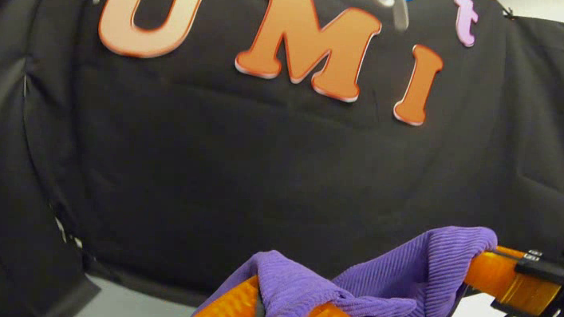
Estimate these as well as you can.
Prompt: Looking at this photo, is point x=133, y=137 or point x=137, y=250 farther from where the picture was taken?
A) point x=133, y=137 B) point x=137, y=250
Response: B

Prompt: How much larger is the depth of point x=379, y=65 than that of point x=225, y=41?
A) 0.094 metres B) 0.042 metres C) 0.063 metres
Response: A

Prompt: please estimate depth for point x=325, y=201
A) 0.372 metres B) 0.727 metres
Response: B

Prompt: Say the depth of point x=223, y=271.
A) 0.192 metres B) 0.380 metres C) 0.754 metres
Response: C

